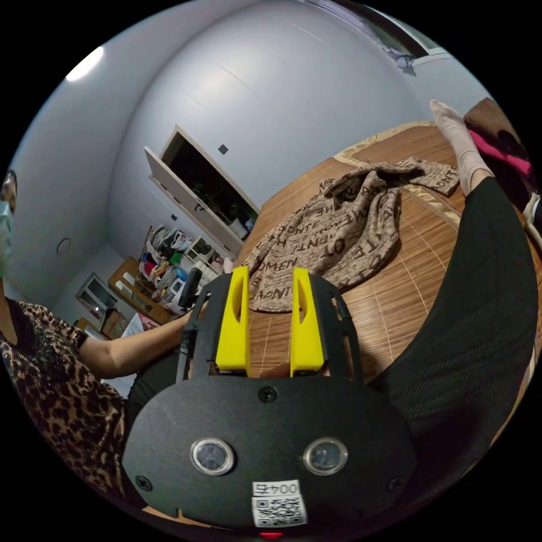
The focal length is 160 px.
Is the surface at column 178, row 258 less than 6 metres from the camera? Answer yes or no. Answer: yes
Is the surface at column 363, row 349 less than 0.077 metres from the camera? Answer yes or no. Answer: no
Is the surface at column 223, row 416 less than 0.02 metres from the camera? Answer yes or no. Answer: no
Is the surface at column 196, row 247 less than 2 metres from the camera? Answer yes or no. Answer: no
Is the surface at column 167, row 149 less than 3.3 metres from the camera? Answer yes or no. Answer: yes
